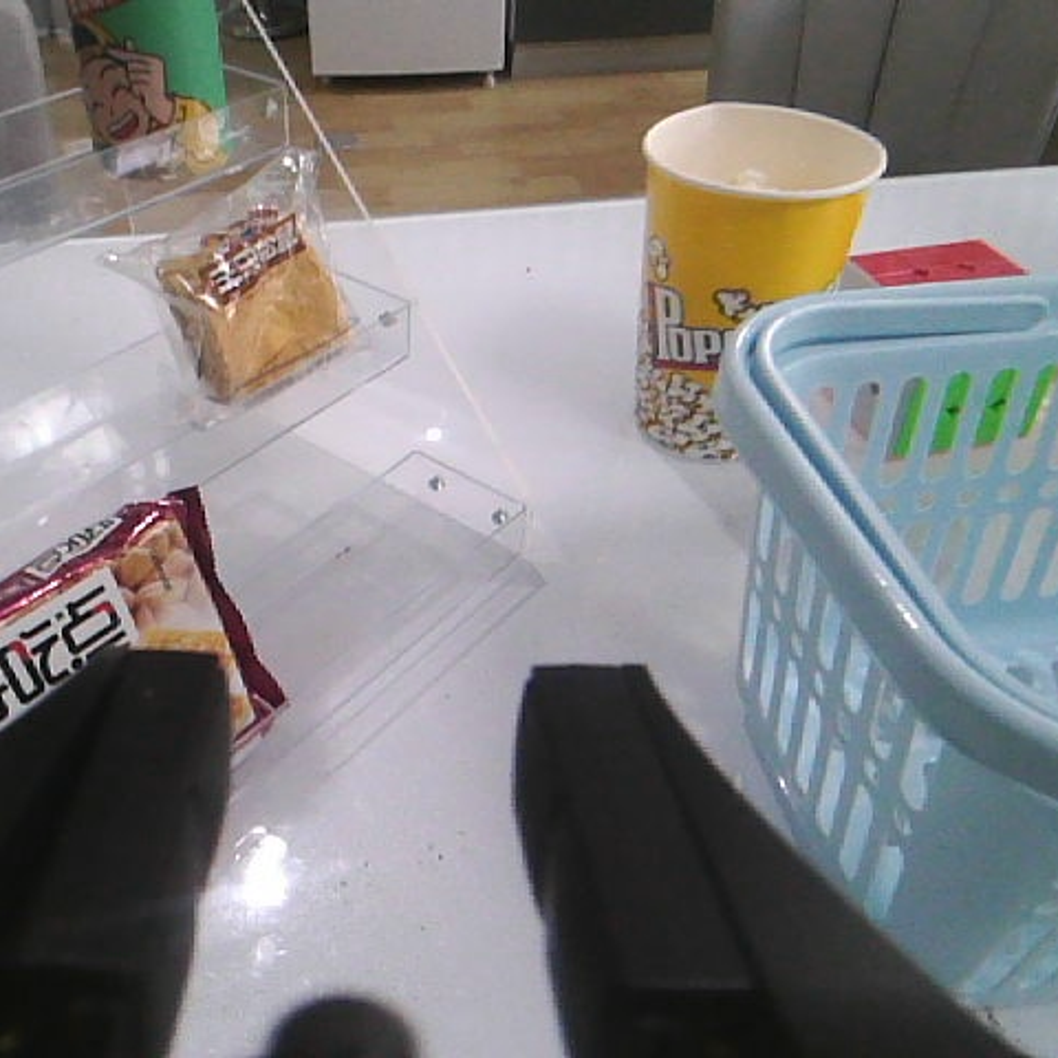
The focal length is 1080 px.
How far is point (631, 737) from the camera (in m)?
0.098
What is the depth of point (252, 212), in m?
0.497
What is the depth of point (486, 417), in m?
0.684
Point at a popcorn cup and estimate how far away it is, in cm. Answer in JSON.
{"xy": [741, 258], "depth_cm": 55.0}
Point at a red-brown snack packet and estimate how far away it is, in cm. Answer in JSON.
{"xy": [133, 583], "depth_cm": 41.0}
